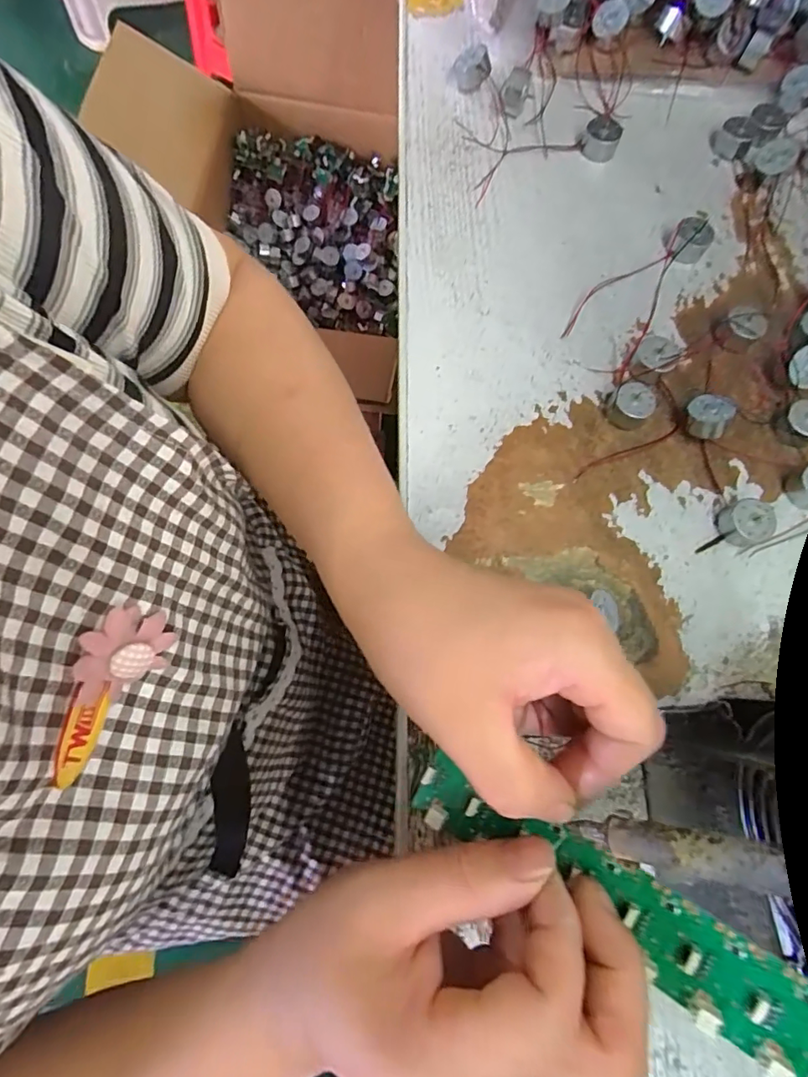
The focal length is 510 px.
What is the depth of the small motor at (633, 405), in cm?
28.8
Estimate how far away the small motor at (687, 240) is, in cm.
31.6
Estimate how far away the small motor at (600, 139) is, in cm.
33.7
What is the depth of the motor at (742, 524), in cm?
27.0
